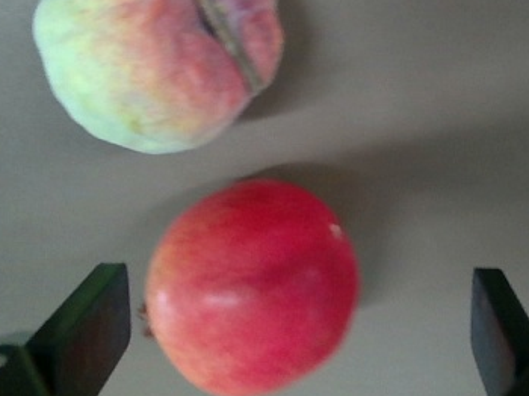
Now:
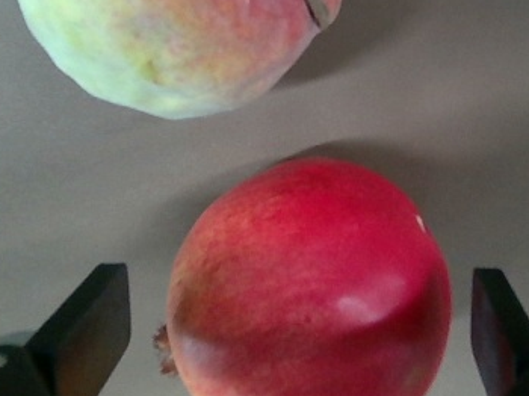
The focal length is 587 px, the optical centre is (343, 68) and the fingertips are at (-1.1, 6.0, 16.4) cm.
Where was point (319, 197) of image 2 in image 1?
[257, 209]
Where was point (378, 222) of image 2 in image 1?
[300, 228]
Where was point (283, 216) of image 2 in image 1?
[229, 223]
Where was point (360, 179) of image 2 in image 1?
[290, 195]
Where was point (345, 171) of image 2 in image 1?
[279, 190]
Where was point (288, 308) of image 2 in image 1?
[229, 288]
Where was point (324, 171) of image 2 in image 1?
[263, 190]
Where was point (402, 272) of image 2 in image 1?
[316, 263]
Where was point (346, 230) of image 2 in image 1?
[275, 233]
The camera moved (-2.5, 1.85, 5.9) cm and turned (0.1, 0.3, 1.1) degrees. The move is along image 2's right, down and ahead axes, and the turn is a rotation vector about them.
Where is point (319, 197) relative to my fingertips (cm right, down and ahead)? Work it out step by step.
Same point in image 1: (257, 209)
Lens distortion: small
Without the rotation = (257, 209) rotated by (-0.1, -0.3, -1.1) degrees = (257, 212)
Shift in x = 257 - 319 = -62 px
Pixels from centre = 257 - 343 = -86 px
Depth = (focal length * move right - pixels from centre * move ahead) / shift = (587 * (-2.5) - (-86) * 5.9) / (-62) = (-1467.5 - (-507.4)) / (-62) = -960.1 / (-62) = 15.5 cm
Right of the camera = (x - centre x) * depth / focal length = (319 - 343) * 15.5 / 587 = -0.6 cm
Down from the camera = (y - centre y) * depth / focal length = (197 - 68) * 15.5 / 587 = 3.4 cm
From the fingertips = (right, down, depth) - fingertips = (-0.6, 3.4, 15.5) - (-1.1, 6.0, 16.4) = (0.5, -2.6, -0.9) cm
Between the fingers? no
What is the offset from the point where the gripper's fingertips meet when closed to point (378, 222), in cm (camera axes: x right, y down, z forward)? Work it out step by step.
Same point in image 1: (300, 228)
Lens distortion: small
Without the rotation = (300, 228) rotated by (-0.1, -0.3, -1.1) degrees = (300, 230)
Shift in x = 300 - 378 = -78 px
Pixels from centre = 300 - 343 = -43 px
Depth = (focal length * move right - pixels from centre * move ahead) / shift = (587 * (-2.5) - (-43) * 5.9) / (-78) = (-1467.5 - (-253.7)) / (-78) = -1213.8 / (-78) = 15.6 cm
Right of the camera = (x - centre x) * depth / focal length = (378 - 343) * 15.6 / 587 = 0.9 cm
Down from the camera = (y - centre y) * depth / focal length = (222 - 68) * 15.6 / 587 = 4.1 cm
From the fingertips = (right, down, depth) - fingertips = (0.9, 4.1, 15.6) - (-1.1, 6.0, 16.4) = (2.0, -1.9, -0.8) cm
Between the fingers? no
